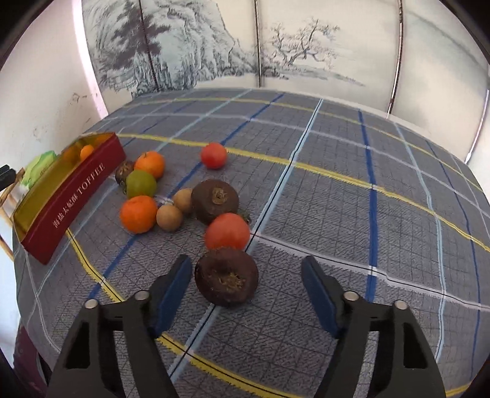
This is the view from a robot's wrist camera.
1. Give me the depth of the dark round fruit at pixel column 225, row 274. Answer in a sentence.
The dark round fruit at pixel column 225, row 274 appears at a camera distance of 110 millimeters.
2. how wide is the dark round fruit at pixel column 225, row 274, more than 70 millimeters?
No
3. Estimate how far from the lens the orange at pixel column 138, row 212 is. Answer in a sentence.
The depth of the orange at pixel column 138, row 212 is 146 millimeters.
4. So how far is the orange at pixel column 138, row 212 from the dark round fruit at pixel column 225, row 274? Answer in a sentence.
The estimated distance from the dark round fruit at pixel column 225, row 274 to the orange at pixel column 138, row 212 is 96 millimeters.
